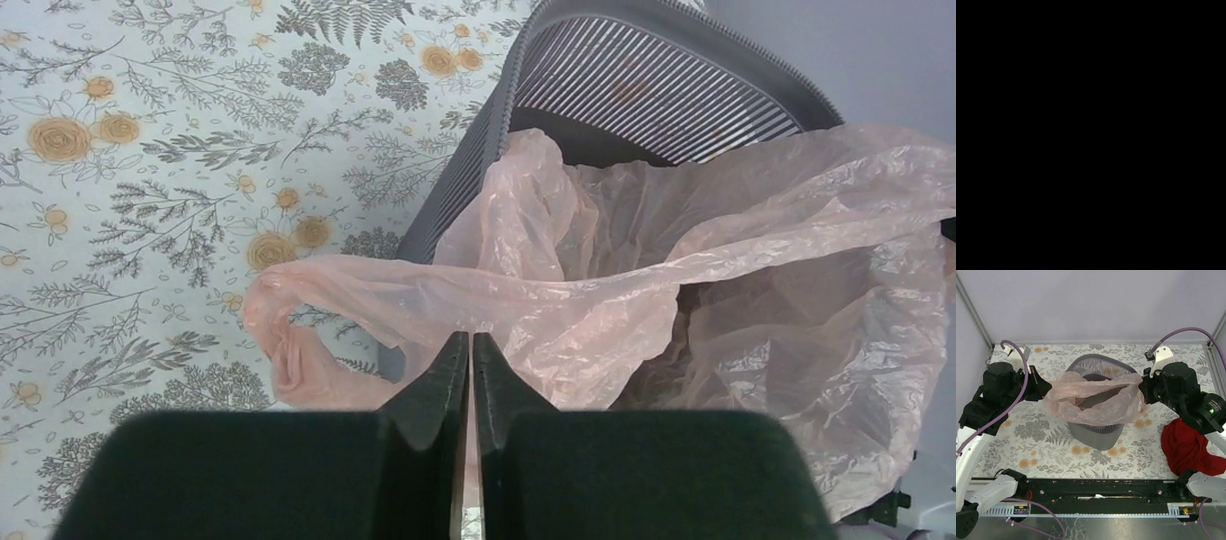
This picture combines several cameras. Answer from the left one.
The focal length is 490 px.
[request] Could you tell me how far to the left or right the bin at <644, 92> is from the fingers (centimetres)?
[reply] Approximately 10.6 centimeters right.
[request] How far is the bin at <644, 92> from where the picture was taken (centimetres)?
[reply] Estimated at 30.7 centimeters.
